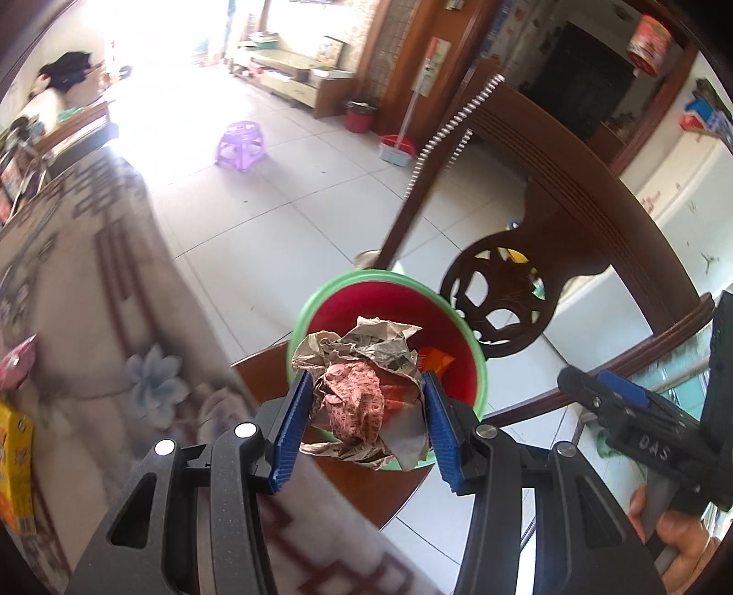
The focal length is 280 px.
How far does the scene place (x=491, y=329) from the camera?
38.5cm

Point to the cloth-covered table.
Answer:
(92,321)

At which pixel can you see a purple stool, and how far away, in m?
[241,142], 1.263 m

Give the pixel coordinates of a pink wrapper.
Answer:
[16,362]

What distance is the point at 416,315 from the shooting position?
41.3 centimetres

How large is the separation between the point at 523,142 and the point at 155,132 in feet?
8.257

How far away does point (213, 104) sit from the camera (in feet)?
5.832

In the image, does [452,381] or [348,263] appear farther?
[348,263]

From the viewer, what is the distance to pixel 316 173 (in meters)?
1.496

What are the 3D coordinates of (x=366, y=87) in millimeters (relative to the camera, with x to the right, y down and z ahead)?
(-3, -1767, 1743)

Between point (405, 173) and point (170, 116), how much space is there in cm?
215.4

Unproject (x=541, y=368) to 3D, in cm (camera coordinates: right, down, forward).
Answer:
(88.9, 30.6, 121.7)

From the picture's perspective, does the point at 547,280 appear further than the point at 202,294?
No

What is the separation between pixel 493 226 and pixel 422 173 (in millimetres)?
1607

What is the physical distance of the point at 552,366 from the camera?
124.2cm

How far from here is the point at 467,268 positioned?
0.378 metres

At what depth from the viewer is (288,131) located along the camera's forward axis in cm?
169.8

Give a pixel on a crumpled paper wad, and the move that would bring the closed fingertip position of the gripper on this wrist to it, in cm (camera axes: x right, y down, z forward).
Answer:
[362, 366], offset (-0.1, -1.2, -2.3)

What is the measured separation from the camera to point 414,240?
4.617 ft

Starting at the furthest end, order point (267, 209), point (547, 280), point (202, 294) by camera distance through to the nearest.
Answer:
point (267, 209) > point (202, 294) > point (547, 280)

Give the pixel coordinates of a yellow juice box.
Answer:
(14,462)

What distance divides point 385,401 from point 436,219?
160.2cm
